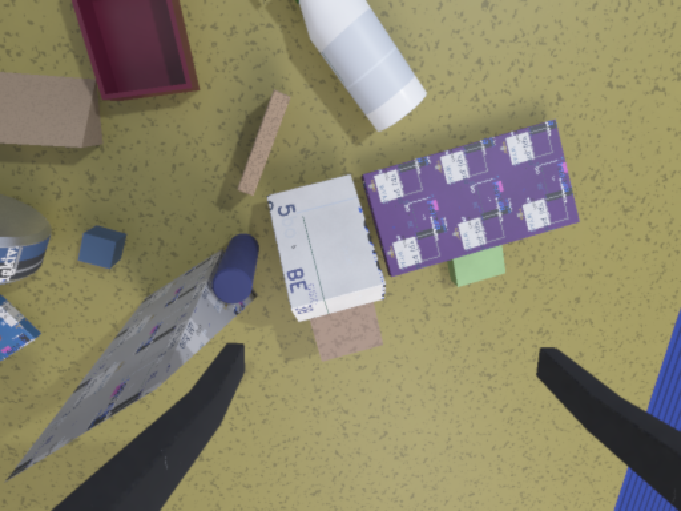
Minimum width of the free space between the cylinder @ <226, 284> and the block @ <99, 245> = 7.9 centimeters
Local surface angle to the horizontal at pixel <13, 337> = 0°
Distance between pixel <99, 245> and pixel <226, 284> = 11.7 centimeters
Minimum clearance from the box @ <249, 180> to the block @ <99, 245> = 10.1 centimeters
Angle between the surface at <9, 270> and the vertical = 29°
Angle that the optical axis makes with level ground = 70°
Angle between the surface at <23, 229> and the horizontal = 90°
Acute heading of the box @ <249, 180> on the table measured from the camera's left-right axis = 66°
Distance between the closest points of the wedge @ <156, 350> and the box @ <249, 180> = 5.9 centimeters
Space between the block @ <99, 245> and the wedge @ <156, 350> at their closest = 3.7 centimeters
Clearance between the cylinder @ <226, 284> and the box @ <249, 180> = 4.0 centimeters
